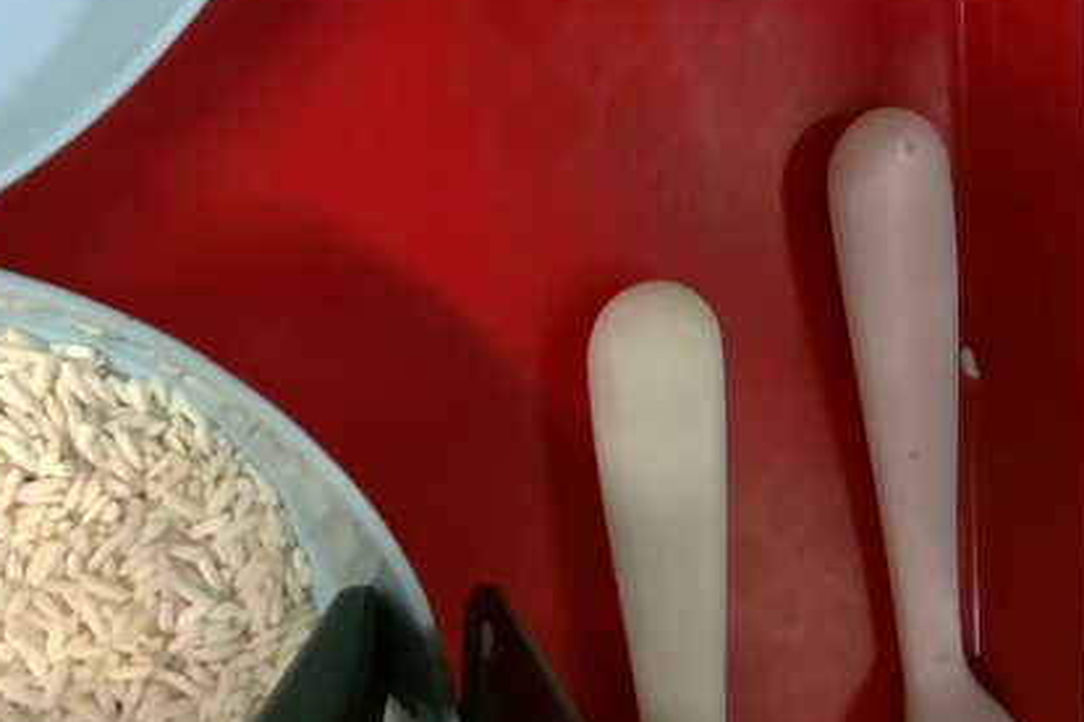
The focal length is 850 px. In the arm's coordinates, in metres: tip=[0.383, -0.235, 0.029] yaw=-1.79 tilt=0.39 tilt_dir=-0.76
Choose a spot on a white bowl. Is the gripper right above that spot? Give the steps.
White bowl: at (276, 448)
Spot straight below the gripper: (373, 522)
Offset right in the picture ≈ -0.014 m
Offset up in the picture ≈ 0.014 m
Picture right, in the arm's axes = (cos(yaw), sin(yaw)) = (cos(-1.79), sin(-1.79)) = (-0.217, -0.976)
Picture up, in the arm's axes = (-sin(yaw), cos(yaw)) = (0.976, -0.217)
Move = offset right · picture right + offset up · picture up = -0.014 · (-0.217, -0.976) + 0.014 · (0.976, -0.217) = (0.017, 0.011) m
New position = tip + move = (0.383, -0.235) + (0.017, 0.011) = (0.400, -0.224) m
Distance to move = √(0.017² + 0.011²) = 0.02025 m
Lined up (within 0.02 m)? 0.02025 ≥ 0.02, so no
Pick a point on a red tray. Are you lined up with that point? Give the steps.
Red tray: at (637, 90)
Spot straight below the gripper: (373, 522)
Offset right in the picture ≈ 0.041 m
Offset up in the picture ≈ 0.066 m
Picture right, in the arm's axes = (cos(yaw), sin(yaw)) = (cos(-1.79), sin(-1.79)) = (-0.217, -0.976)
Picture up, in the arm's axes = (-sin(yaw), cos(yaw)) = (0.976, -0.217)
Move = offset right · picture right + offset up · picture up = 0.041 · (-0.217, -0.976) + 0.066 · (0.976, -0.217) = (0.056, -0.054) m
New position = tip + move = (0.383, -0.235) + (0.056, -0.054) = (0.439, -0.289) m
Distance to move = √(0.056² + (-0.054)²) = 0.078 m
Lined up (within 0.02 m)? 0.078 ≥ 0.02, so no
